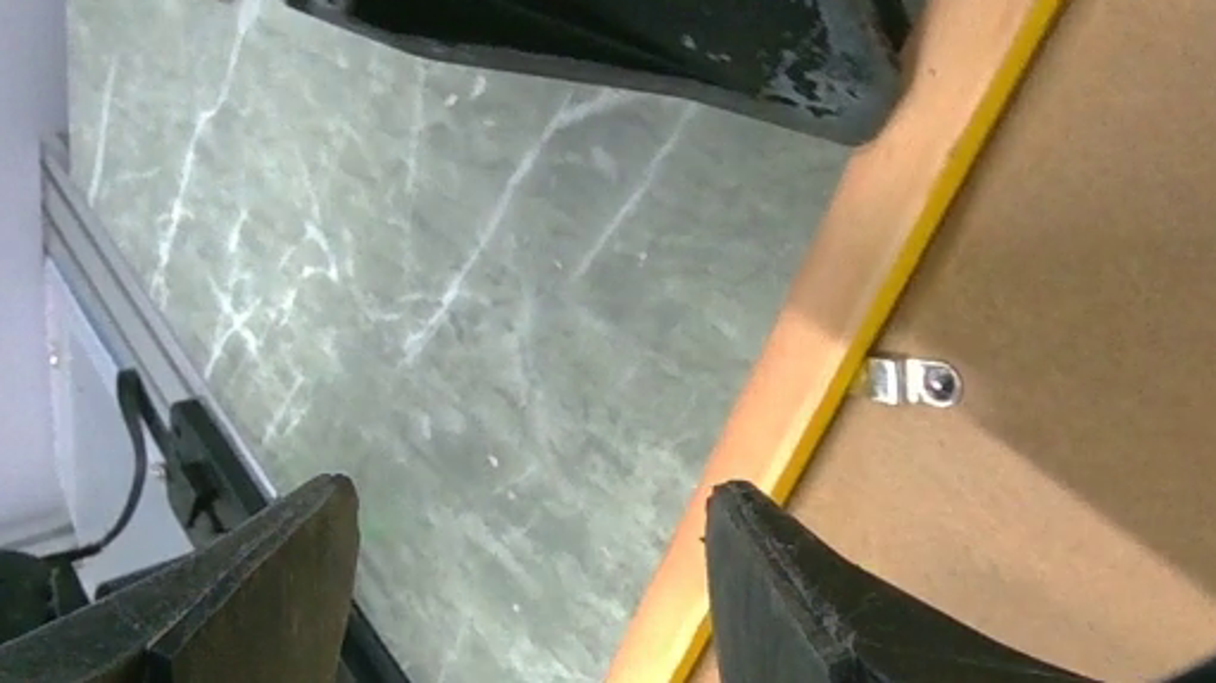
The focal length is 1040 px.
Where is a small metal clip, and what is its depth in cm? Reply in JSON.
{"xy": [898, 379], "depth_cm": 17.3}
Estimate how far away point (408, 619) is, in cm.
35.5
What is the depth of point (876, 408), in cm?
17.8
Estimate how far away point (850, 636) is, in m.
0.085
